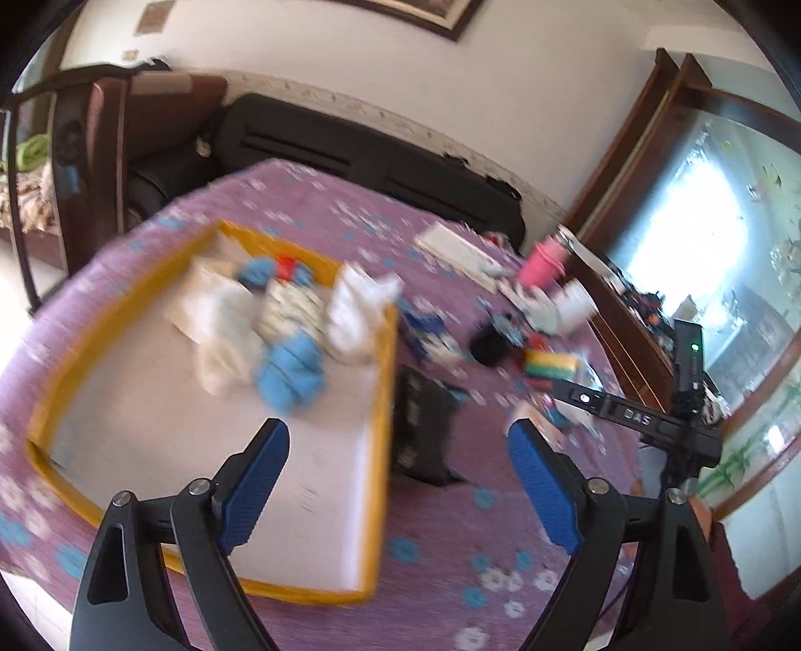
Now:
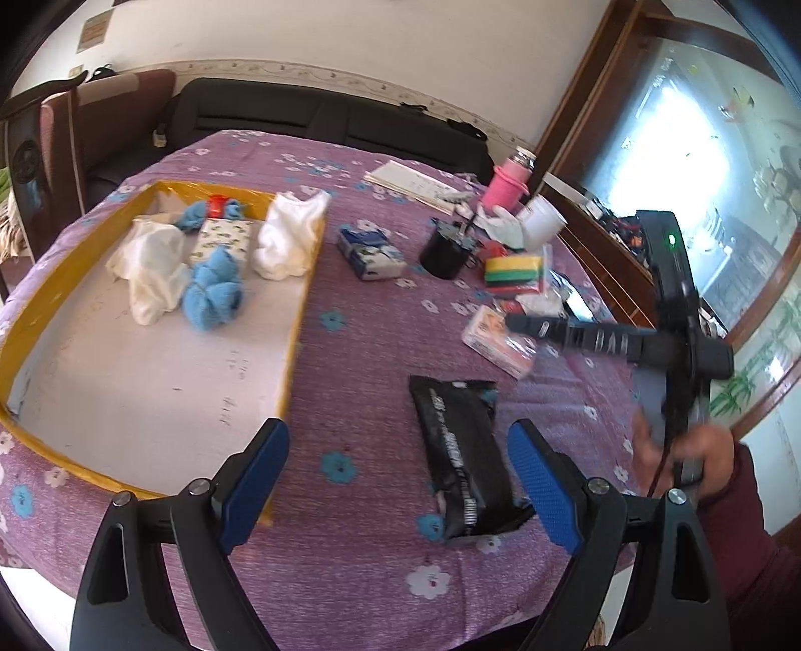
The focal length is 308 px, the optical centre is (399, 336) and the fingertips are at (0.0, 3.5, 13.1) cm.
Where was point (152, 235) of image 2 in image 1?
[221, 295]
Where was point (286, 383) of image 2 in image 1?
[368, 479]
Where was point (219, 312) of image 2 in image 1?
[303, 402]
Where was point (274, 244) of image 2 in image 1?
[348, 326]
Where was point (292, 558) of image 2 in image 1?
[369, 626]
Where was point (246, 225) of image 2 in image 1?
[317, 298]
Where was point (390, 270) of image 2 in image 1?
[447, 360]
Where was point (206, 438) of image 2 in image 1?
[289, 525]
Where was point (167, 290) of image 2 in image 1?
[241, 364]
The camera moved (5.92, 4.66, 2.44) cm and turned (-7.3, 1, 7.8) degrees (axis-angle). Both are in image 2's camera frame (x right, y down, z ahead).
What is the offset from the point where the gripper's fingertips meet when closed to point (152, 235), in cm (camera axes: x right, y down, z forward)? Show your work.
Match in image 1: (221, 295)
Lens distortion: too large to triangulate
Depth: about 19.2 cm
Right of the camera: about -21.3 cm
Down from the camera: about -8.7 cm
Offset = (right, down, depth) - fingertips = (-21.3, -8.7, 19.2) - (0.0, 3.5, 13.1) = (-21.3, -12.2, 6.1) cm
Would closing now pinch that exact spot? no
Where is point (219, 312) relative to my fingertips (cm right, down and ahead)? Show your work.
Match in image 1: (303, 402)
Lens distortion: too large to triangulate
Depth: about 19.2 cm
Right of the camera: about -12.8 cm
Down from the camera: about -1.7 cm
Offset = (right, down, depth) - fingertips = (-12.8, -1.7, 19.2) - (0.0, 3.5, 13.1) = (-12.8, -5.2, 6.1) cm
Would closing now pinch that exact spot? no
